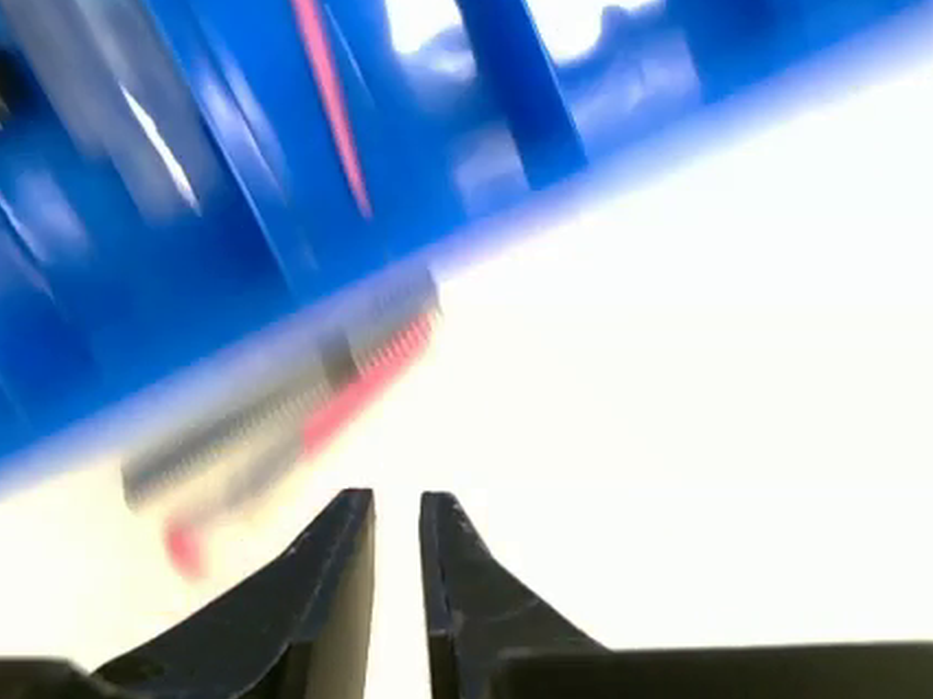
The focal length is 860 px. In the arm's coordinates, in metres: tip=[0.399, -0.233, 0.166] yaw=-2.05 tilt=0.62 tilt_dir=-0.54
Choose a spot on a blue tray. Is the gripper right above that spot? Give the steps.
Blue tray: at (517, 38)
Where the gripper would land: (387, 344)
Offset right in the picture: about 0.037 m
Offset up in the picture: about 0.091 m
Picture right, in the arm's axes = (cos(yaw), sin(yaw)) = (cos(-2.05), sin(-2.05)) = (-0.461, -0.887)
Picture up, in the arm's axes = (-sin(yaw), cos(yaw)) = (0.887, -0.461)
Move = offset right * picture right + offset up * picture up = 0.037 * (-0.461, -0.887) + 0.091 * (0.887, -0.461) = (0.064, -0.075) m
Goal = tip + move = (0.399, -0.233) + (0.064, -0.075) = (0.463, -0.308) m
Distance to move = sqrt(0.064^2 + (-0.075)^2) = 0.099 m
Lined up (within 0.02 m)? 0.099 >= 0.02, so no
